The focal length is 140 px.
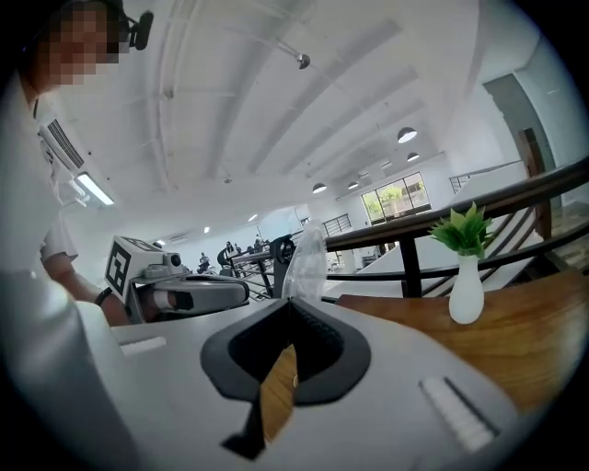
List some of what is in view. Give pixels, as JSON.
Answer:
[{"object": "green plant", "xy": [464, 232]}]

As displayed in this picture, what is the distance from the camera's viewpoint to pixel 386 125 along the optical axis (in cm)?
359.4

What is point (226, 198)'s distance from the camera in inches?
199.39

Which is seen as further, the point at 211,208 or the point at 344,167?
the point at 344,167

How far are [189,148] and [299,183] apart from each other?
14.831 ft

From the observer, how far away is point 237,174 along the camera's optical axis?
189.05 inches

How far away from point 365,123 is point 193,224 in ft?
23.348

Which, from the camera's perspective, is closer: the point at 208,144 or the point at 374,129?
the point at 208,144

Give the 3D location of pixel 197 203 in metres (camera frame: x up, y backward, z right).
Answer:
(1.068, -4.649, -3.535)

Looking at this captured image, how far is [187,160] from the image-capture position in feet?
9.705

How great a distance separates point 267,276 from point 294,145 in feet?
14.220

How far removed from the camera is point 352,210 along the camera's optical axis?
6846 mm

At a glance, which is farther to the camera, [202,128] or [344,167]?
[344,167]

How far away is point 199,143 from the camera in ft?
8.778

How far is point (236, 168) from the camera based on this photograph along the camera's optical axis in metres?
4.486

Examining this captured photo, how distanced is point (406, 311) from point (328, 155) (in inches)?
229.74

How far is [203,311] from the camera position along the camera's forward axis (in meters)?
0.122

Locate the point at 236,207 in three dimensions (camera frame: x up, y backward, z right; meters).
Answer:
(0.980, -5.315, -2.150)
